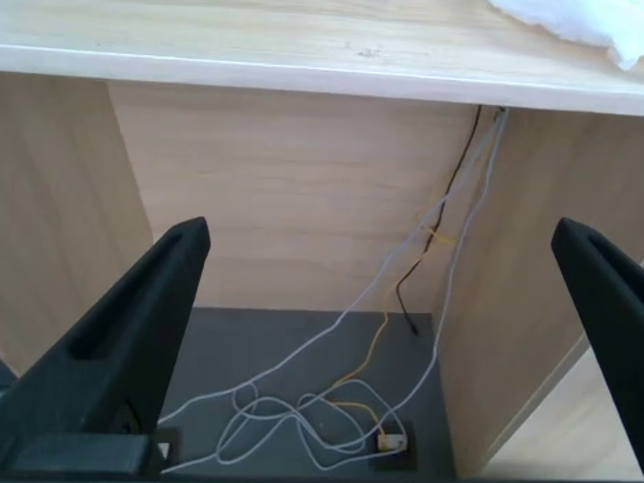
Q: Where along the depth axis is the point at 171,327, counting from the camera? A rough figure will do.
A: 107mm
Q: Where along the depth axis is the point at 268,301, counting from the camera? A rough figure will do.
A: 1314mm
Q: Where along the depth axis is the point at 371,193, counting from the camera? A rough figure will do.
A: 1030mm
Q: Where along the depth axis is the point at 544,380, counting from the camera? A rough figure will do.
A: 693mm
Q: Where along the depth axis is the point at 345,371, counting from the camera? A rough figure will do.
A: 1203mm
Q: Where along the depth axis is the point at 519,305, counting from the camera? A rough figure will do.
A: 782mm
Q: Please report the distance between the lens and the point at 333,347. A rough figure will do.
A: 1248mm
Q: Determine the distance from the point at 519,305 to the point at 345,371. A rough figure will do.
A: 553mm
